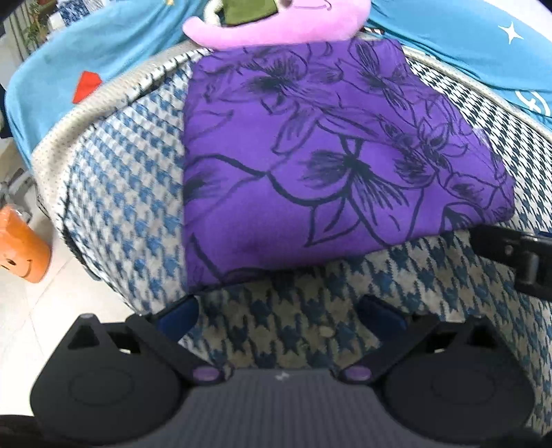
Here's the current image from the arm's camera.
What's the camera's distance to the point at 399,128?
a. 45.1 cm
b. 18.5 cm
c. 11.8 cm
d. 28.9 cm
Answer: b.
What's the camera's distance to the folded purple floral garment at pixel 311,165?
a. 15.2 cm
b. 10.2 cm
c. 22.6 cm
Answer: a.
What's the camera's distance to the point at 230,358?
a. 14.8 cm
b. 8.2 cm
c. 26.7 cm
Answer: a.
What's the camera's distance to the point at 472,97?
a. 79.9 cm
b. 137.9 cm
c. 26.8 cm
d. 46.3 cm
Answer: c.
